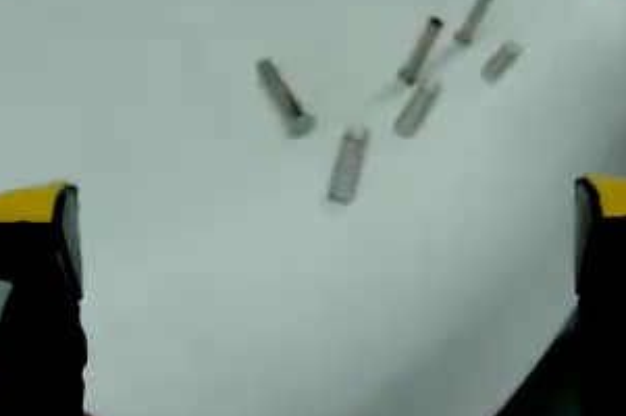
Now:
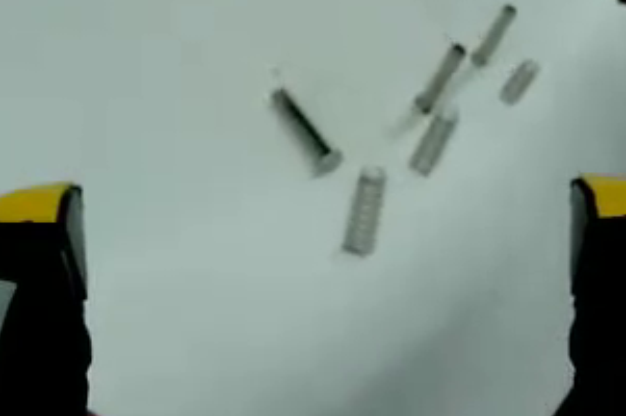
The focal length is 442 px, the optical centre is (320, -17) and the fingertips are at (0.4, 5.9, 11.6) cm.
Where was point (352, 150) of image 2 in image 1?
[338, 113]
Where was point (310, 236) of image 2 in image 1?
[298, 205]
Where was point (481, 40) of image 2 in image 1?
[463, 20]
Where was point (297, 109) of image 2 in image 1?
[279, 76]
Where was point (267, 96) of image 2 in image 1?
[253, 70]
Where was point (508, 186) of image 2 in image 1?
[488, 153]
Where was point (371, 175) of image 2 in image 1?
[355, 134]
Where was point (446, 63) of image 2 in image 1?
[425, 36]
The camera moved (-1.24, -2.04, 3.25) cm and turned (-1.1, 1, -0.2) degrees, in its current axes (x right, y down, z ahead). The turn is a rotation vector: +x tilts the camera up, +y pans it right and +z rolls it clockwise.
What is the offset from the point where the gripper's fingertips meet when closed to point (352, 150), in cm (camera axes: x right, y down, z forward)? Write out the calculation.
Match in image 1: (338, 113)
Lens distortion: too large to triangulate
Depth by eye ≈ 25.7 cm
Right of the camera ≈ 2.0 cm
Down from the camera ≈ 10.3 cm
Offset = (right, down, depth) − fingertips = (2.0, 10.3, 25.7) − (0.4, 5.9, 11.6) = (1.6, 4.4, 14.1) cm
Would the fingertips close on that exact spot? no
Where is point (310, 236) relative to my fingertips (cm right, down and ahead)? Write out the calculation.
Match in image 1: (298, 205)
Lens distortion: too large to triangulate
Depth by eye ≈ 20.6 cm
Right of the camera ≈ -0.5 cm
Down from the camera ≈ 13.3 cm
Offset = (right, down, depth) − fingertips = (-0.5, 13.3, 20.6) − (0.4, 5.9, 11.6) = (-0.9, 7.4, 9.0) cm
Would the fingertips close on that exact spot? no
